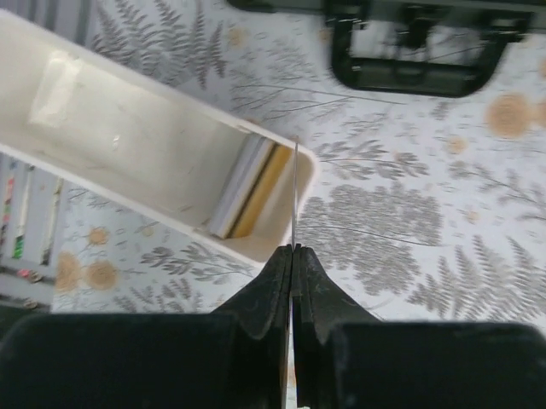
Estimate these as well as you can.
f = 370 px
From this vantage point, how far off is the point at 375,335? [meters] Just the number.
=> 0.031
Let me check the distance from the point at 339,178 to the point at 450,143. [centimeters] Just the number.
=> 10.4
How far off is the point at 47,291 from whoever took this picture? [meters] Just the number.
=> 0.387
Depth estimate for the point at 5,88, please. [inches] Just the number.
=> 12.3
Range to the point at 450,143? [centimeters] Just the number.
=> 31.7
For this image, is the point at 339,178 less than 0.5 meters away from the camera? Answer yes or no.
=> Yes.
